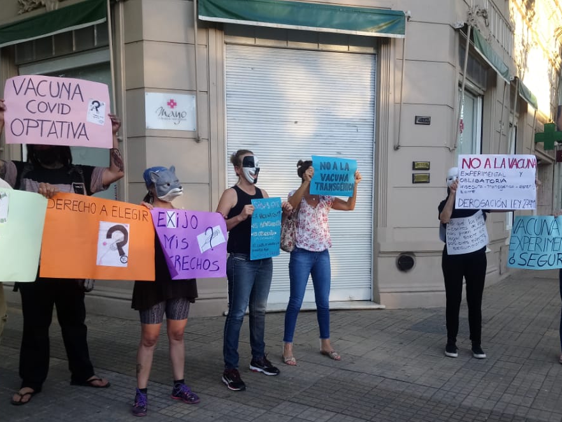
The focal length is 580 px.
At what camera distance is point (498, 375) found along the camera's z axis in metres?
5.24

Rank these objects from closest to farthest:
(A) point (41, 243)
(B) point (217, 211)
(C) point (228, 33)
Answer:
(A) point (41, 243) → (B) point (217, 211) → (C) point (228, 33)

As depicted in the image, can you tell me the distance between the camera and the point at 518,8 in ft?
42.7

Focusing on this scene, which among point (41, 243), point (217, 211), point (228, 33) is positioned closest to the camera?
point (41, 243)

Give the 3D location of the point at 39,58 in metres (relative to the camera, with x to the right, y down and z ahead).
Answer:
(-3.52, -2.21, 8.78)

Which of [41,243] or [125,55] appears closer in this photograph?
[41,243]

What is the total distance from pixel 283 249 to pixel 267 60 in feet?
11.2

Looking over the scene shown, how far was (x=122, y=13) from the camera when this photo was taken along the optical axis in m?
7.55

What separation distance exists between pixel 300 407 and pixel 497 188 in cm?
285

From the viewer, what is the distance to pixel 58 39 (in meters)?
8.45

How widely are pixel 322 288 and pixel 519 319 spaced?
3.65 m

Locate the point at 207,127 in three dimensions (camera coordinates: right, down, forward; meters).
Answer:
(-0.93, -1.06, 7.53)

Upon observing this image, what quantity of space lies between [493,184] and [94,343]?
4.43 m

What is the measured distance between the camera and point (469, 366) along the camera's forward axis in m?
5.51

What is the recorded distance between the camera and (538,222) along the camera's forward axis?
18.6ft

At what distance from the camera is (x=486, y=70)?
10.7 m

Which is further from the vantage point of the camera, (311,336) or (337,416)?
(311,336)

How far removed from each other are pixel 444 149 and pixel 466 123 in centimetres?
227

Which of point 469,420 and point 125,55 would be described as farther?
point 125,55

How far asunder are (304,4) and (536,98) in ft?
32.0

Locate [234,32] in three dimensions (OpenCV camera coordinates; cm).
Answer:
(-59, -230, 769)

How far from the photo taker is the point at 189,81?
24.6 ft

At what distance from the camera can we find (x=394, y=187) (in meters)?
8.11
